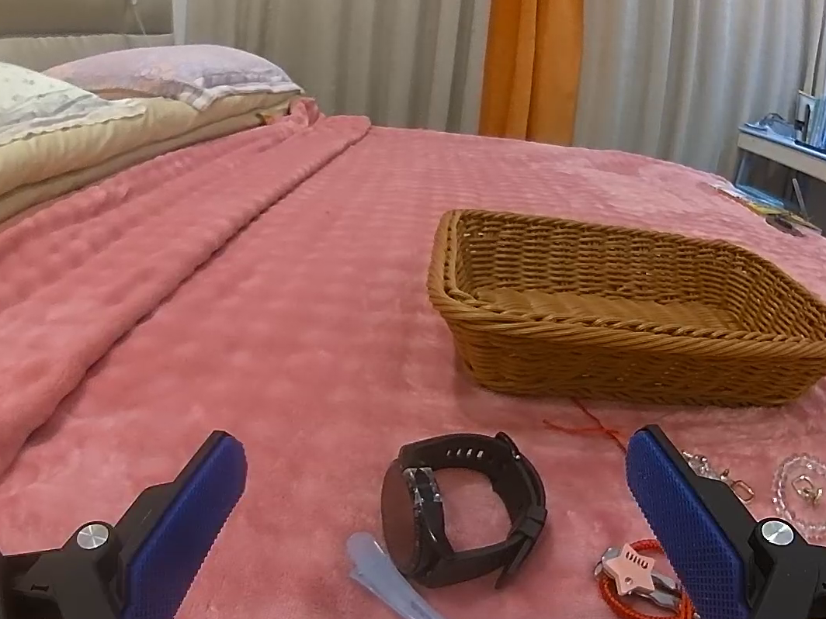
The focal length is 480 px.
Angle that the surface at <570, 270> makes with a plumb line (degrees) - 26 degrees
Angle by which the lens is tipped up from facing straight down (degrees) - 62 degrees
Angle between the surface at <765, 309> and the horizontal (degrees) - 72 degrees
